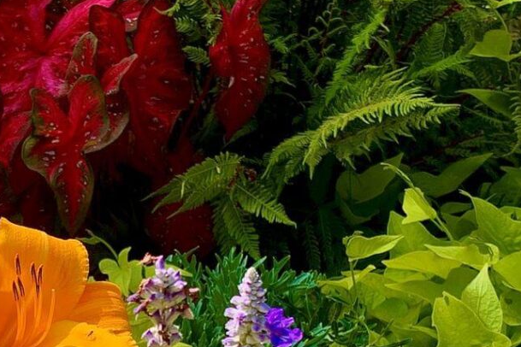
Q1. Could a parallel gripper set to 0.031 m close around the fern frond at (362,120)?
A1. no

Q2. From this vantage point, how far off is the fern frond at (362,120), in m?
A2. about 1.54 m

